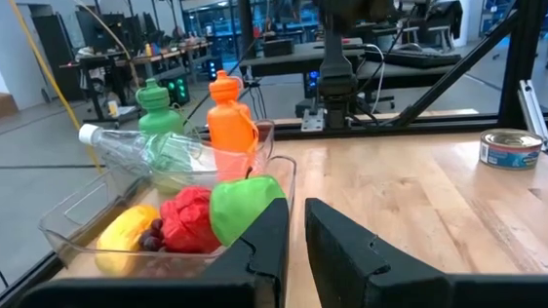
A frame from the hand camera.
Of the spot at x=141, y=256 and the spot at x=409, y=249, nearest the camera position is the spot at x=141, y=256.
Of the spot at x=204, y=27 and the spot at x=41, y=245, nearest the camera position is the spot at x=41, y=245.
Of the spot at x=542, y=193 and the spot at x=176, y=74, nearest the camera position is the spot at x=542, y=193.
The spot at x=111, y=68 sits 4.45 meters from the camera.
